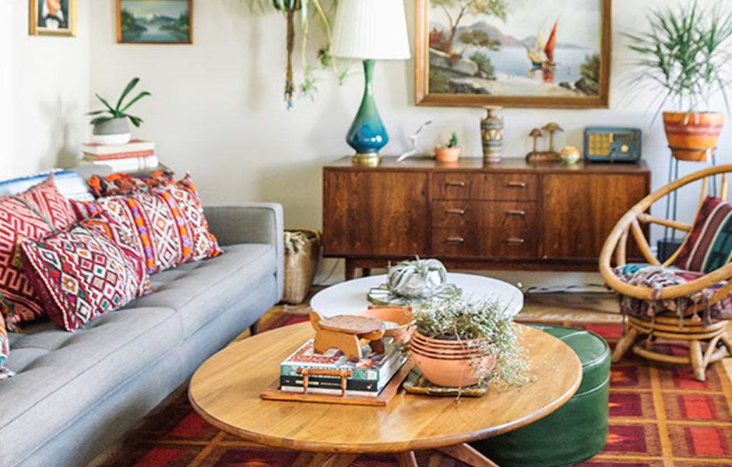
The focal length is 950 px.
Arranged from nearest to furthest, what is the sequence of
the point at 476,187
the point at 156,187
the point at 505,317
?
the point at 505,317 → the point at 156,187 → the point at 476,187

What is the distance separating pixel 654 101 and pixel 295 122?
1870mm

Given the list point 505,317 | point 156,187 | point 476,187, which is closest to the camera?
point 505,317

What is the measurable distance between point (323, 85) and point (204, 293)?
206cm

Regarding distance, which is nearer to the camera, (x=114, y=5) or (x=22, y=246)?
(x=22, y=246)

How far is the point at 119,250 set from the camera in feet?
10.1

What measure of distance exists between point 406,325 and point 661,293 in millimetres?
1428

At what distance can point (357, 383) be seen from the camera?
2205 mm

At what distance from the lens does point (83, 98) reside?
5184mm

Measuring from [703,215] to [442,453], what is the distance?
1.75 metres

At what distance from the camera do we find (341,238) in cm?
464

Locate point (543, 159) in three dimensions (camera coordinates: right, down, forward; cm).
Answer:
(91, -38, 483)

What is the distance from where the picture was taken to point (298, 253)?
15.6ft

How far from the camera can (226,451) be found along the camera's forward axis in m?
2.92

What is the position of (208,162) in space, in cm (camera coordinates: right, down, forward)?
(-87, -39, 524)

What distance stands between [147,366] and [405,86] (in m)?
2.67

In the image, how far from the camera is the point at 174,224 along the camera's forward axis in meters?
3.63

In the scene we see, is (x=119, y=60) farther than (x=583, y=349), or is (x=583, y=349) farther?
(x=119, y=60)

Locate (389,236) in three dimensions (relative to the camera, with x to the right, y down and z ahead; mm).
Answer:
(116, 13, 4625)

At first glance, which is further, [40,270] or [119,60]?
[119,60]

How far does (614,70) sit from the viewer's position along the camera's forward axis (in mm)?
4816

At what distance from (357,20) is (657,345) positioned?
2021mm

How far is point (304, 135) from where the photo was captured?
5113 millimetres
